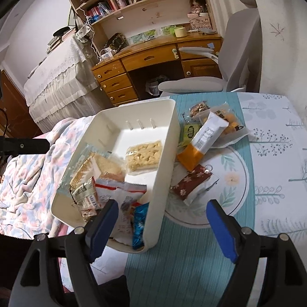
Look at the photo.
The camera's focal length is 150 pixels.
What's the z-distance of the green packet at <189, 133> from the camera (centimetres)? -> Roughly 33.2 cm.
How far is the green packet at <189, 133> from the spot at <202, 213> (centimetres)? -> Roughly 18.3 cm.
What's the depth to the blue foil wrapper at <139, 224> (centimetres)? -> Roughly 20.0 cm.
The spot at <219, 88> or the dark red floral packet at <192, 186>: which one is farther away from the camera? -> The spot at <219, 88>.
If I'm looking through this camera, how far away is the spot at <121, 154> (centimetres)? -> Roughly 39.0 cm.
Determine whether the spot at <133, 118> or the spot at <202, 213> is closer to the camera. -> The spot at <202, 213>.
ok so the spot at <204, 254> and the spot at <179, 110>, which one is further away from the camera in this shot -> The spot at <179, 110>.
